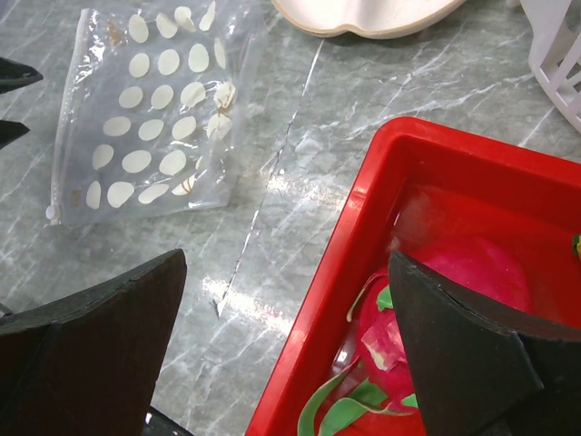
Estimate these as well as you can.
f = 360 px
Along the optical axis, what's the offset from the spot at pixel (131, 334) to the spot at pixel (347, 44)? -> ~23.1 cm
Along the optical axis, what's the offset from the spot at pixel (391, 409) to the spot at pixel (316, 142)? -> ~11.2 cm
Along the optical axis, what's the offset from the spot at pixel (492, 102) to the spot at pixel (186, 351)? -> ~5.2 cm
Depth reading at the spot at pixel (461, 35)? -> ~30.1 cm
